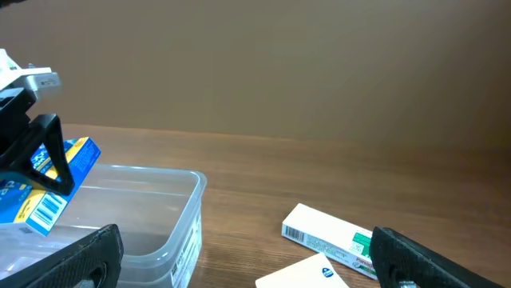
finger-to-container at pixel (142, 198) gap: 26.0 centimetres.
